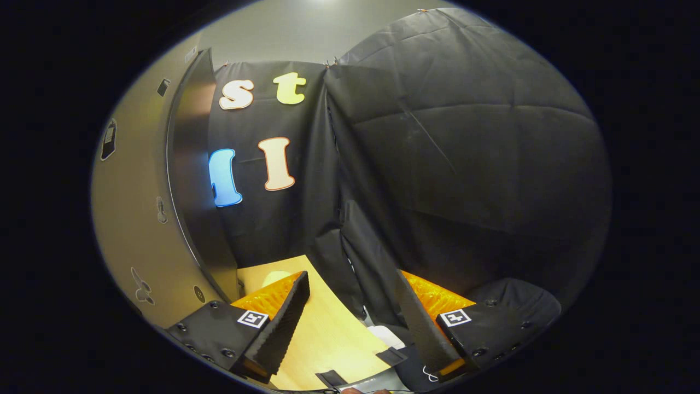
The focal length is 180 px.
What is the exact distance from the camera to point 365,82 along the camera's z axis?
0.49 meters

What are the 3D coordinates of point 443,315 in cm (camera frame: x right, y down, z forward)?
(4.9, 6.8, 6.2)

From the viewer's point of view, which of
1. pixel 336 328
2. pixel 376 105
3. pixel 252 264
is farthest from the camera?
pixel 252 264

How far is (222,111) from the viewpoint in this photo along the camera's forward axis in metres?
0.49

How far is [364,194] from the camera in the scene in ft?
2.27

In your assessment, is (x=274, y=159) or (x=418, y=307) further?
(x=274, y=159)

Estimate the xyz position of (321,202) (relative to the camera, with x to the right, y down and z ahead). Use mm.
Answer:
(-138, 5, 816)

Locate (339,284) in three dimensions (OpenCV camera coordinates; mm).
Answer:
(-55, 503, 826)

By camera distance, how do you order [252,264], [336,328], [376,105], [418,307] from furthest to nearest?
1. [252,264]
2. [376,105]
3. [336,328]
4. [418,307]

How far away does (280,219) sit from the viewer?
763 mm

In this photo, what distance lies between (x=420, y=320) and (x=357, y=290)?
0.85 metres

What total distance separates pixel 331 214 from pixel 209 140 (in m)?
0.68

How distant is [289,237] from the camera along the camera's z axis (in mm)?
808

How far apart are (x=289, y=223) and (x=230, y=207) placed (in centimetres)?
29.7

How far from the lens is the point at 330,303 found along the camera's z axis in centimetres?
41.5

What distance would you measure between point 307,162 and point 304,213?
28.2 centimetres

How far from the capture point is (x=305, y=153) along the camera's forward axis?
78.8 centimetres

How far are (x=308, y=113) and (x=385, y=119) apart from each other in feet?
1.56

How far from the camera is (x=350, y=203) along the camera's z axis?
784 millimetres

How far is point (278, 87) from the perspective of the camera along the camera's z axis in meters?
0.62

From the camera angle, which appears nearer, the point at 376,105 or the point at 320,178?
the point at 376,105

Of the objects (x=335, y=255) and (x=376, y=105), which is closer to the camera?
(x=376, y=105)

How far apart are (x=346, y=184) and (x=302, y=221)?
0.998 ft
